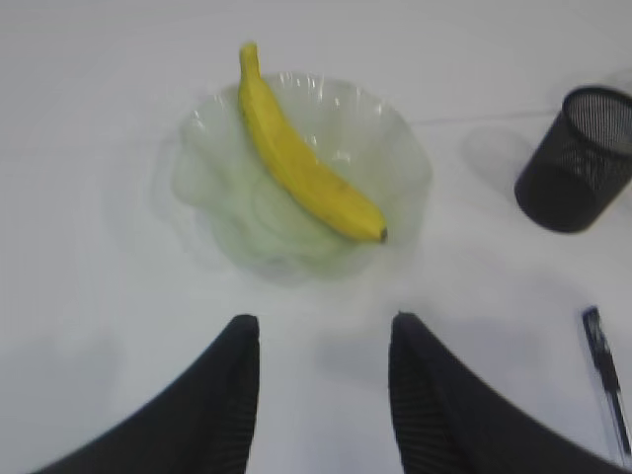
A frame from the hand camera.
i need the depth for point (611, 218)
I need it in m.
0.471 m
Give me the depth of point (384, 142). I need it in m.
0.449 m
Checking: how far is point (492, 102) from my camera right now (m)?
0.552 m
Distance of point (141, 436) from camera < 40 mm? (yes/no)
no
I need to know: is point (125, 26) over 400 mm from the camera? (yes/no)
yes
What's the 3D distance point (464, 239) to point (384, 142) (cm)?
11.4 cm
